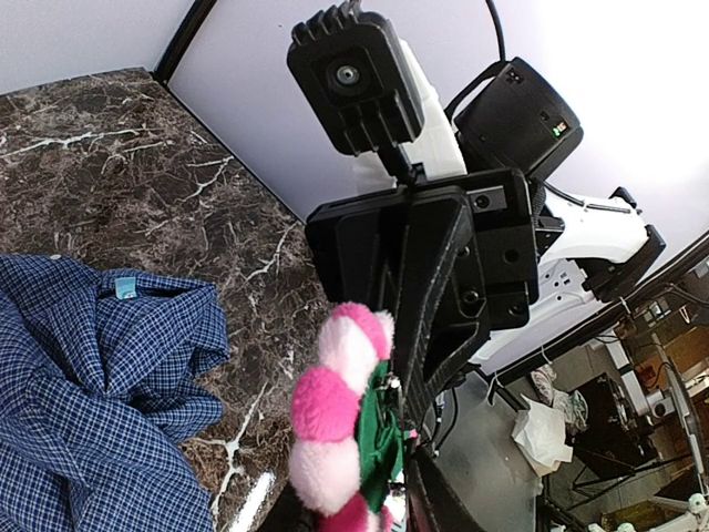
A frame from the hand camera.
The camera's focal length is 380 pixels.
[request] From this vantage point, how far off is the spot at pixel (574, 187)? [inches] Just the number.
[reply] 23.1
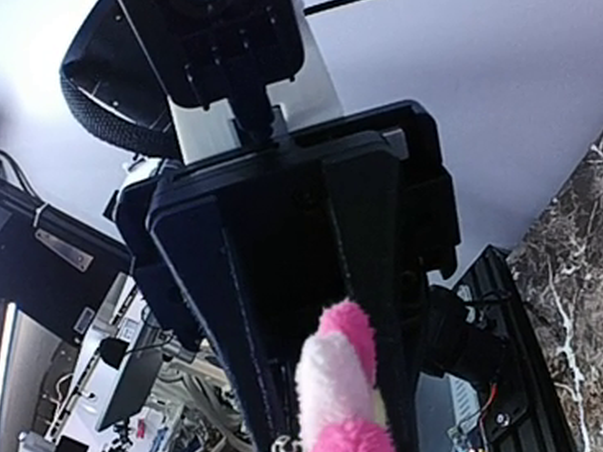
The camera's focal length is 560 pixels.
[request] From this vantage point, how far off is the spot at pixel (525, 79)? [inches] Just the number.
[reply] 25.3
